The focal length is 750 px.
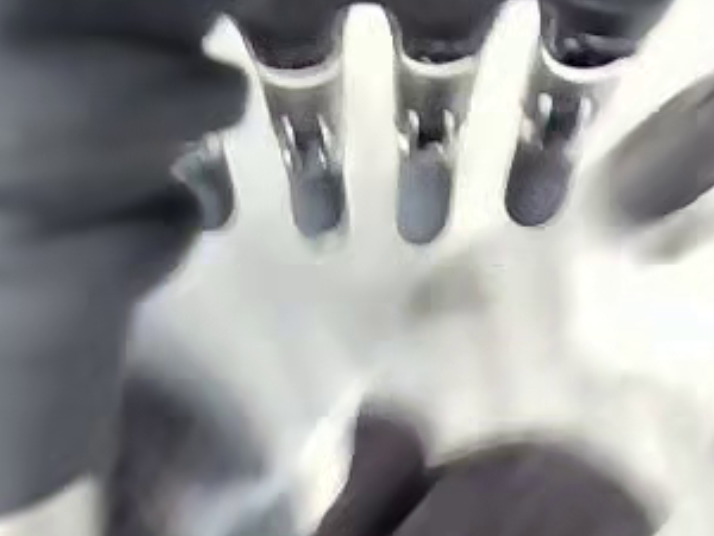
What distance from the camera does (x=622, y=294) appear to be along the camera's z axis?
580 mm

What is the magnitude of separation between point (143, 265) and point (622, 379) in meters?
0.573

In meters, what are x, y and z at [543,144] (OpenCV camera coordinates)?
(0.038, -0.025, 0.162)

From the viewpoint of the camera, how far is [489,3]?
9.5 cm

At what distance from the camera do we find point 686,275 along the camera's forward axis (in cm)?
56.3

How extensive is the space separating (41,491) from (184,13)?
0.048 meters

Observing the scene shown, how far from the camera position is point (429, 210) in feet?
0.526

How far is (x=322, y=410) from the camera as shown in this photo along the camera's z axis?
0.423m

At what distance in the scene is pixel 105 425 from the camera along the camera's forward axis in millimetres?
79

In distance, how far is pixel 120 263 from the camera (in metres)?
0.068

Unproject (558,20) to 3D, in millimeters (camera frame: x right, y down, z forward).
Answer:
(26, -32, 107)

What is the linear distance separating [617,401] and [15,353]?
1.921 ft

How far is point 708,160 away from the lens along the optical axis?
49.3 centimetres

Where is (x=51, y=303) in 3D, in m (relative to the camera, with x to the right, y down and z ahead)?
(-0.026, 0.003, 0.065)

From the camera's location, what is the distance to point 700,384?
56.9 centimetres

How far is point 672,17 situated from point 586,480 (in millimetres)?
446

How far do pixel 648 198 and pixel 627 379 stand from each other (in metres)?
0.144
